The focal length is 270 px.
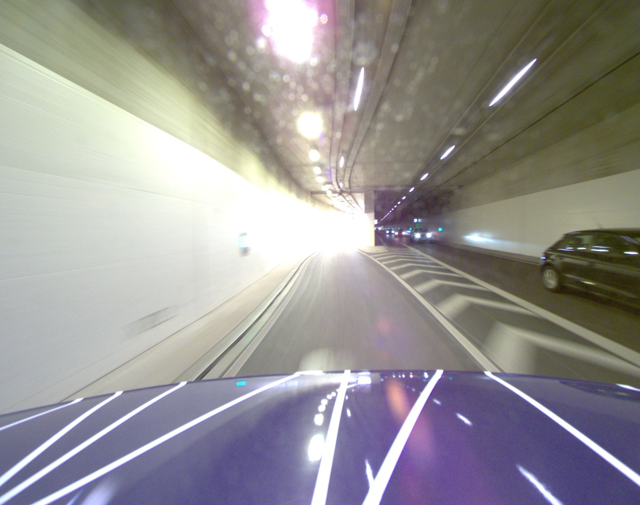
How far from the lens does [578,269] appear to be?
15.2 ft

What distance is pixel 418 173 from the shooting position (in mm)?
14940

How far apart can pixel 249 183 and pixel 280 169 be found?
19.9 ft

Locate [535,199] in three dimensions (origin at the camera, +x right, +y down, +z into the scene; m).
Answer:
(10.02, -2.41, 11.52)

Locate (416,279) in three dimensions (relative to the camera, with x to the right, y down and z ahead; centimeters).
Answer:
(352, 98, 958)

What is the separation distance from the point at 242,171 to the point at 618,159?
11.2 meters

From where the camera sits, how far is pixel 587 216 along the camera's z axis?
339 inches

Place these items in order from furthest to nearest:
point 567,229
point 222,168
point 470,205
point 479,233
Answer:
point 470,205
point 479,233
point 567,229
point 222,168

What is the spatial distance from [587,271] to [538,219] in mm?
8600

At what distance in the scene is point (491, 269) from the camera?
11.2 meters

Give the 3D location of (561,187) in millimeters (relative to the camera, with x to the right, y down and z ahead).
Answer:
(9680, -2596, 9817)

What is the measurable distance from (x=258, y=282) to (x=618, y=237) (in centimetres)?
1135

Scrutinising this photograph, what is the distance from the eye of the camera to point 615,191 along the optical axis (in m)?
7.46

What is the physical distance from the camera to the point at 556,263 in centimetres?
544

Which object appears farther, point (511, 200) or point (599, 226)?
point (511, 200)

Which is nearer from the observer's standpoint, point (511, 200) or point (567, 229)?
point (567, 229)

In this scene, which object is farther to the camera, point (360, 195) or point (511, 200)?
point (360, 195)

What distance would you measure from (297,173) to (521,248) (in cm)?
1281

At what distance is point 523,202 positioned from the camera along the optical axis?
12543mm

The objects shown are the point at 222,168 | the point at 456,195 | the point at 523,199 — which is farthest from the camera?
the point at 456,195

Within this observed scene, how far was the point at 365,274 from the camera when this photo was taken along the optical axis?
1130 cm

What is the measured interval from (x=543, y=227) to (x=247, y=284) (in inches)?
490

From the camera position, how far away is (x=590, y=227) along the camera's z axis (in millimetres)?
8462
